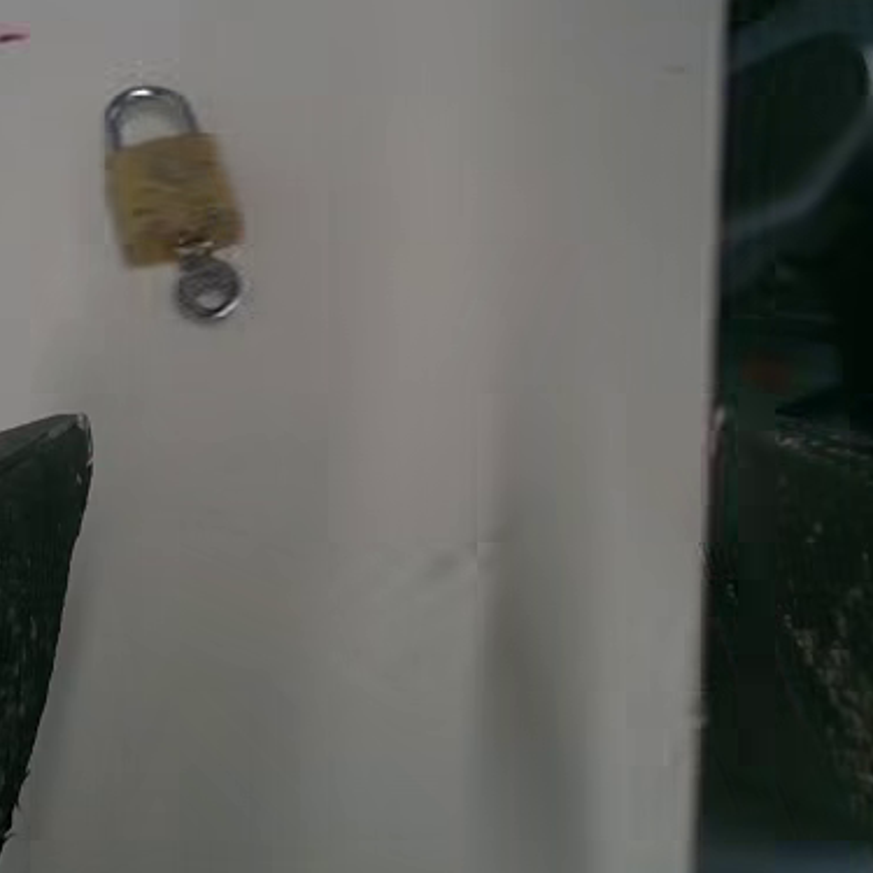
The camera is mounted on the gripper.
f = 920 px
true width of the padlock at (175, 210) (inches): 1
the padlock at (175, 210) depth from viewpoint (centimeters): 17
